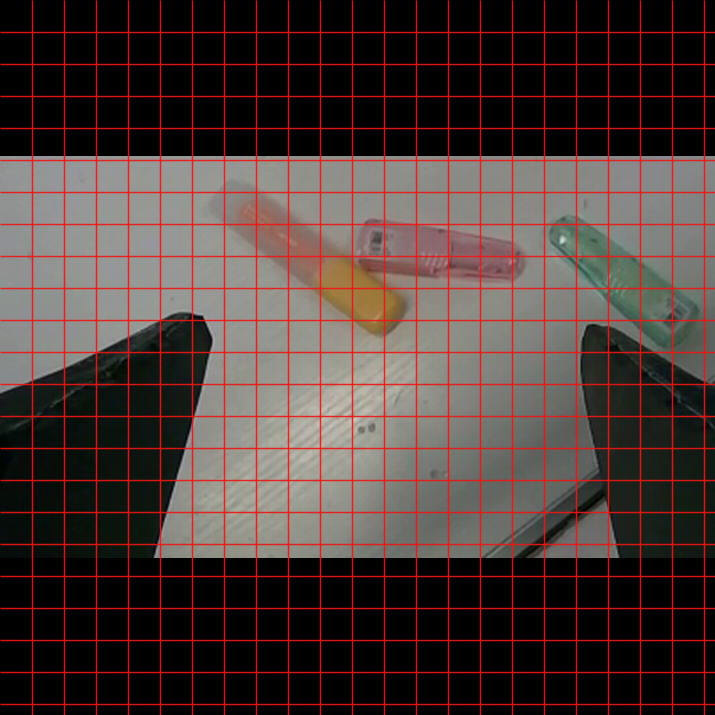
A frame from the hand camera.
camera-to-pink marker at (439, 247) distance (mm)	360
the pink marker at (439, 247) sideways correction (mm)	right by 16
